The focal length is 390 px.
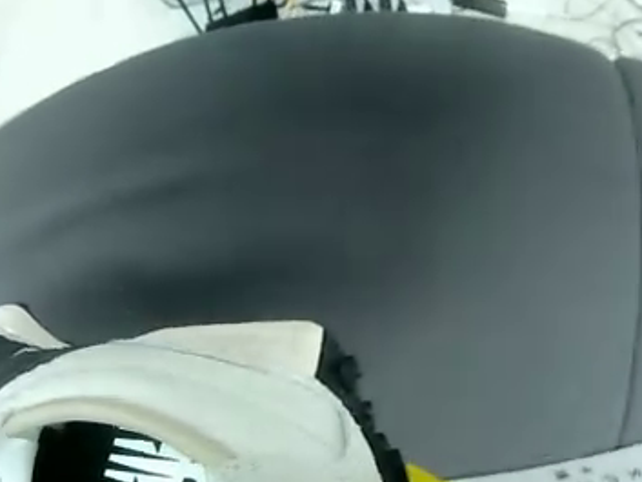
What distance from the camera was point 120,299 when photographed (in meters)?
0.283

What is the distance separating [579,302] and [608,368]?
0.067m

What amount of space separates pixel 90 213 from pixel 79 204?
0.056ft

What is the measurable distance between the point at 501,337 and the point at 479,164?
0.125m

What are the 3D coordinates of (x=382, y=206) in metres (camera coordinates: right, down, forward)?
(0.041, -0.024, 0.257)

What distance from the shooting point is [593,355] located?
0.774ft

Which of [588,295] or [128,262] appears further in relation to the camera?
[128,262]

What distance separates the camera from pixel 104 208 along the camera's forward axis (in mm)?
284

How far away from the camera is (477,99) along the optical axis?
248 mm

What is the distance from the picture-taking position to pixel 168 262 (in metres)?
0.276

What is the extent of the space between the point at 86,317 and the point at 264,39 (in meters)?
0.266

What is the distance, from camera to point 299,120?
264 mm

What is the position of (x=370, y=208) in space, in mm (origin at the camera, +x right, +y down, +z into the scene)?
(32, -22, 258)

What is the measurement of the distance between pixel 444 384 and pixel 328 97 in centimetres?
22.3

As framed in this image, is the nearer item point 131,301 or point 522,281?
point 522,281

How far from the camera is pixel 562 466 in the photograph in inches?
9.17

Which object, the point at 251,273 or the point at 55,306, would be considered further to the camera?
the point at 55,306

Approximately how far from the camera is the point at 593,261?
0.777 feet

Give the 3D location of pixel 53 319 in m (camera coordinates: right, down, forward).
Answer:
(-0.255, 0.056, 0.294)

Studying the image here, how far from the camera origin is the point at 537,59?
24.2 centimetres

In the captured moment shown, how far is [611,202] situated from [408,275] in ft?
0.570
